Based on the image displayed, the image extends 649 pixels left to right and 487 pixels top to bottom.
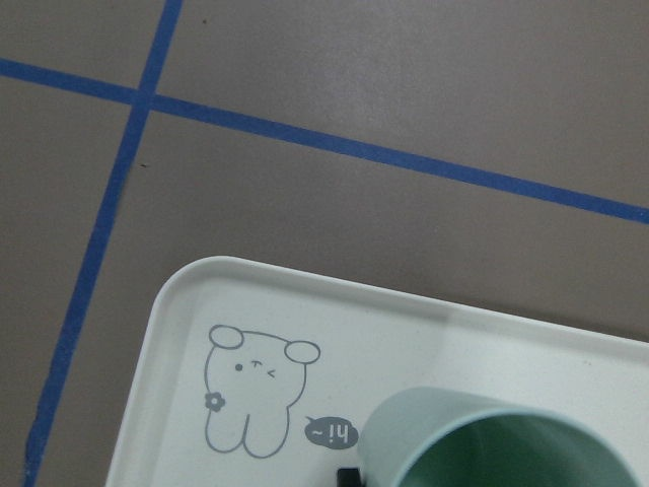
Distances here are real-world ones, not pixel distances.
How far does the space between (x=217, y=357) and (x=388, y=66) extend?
0.652ft

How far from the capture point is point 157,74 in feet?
0.894

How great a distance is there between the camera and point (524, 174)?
28.6cm

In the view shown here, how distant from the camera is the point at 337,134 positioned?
0.278 meters

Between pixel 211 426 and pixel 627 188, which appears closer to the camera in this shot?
pixel 211 426

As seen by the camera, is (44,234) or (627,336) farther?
(627,336)

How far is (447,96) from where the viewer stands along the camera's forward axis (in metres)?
0.289

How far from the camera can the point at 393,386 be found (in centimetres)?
25.5

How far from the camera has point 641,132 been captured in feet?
0.979

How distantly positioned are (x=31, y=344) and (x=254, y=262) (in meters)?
0.123

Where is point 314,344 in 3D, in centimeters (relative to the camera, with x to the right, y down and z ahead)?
(-0.5, 5.6, 25.4)

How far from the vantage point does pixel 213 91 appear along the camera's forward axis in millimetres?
274

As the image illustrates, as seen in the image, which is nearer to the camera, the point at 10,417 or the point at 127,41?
the point at 10,417

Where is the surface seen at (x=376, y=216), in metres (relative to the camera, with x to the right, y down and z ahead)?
(0.030, -0.015, 0.273)

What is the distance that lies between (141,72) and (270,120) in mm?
79

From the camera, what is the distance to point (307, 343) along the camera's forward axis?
254 millimetres

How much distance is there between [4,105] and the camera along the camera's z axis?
261 mm

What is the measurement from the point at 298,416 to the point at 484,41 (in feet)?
0.831

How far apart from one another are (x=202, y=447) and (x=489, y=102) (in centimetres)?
25.9

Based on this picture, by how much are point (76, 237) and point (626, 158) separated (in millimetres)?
332

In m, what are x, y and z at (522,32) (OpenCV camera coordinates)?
(0.128, -0.135, 0.301)
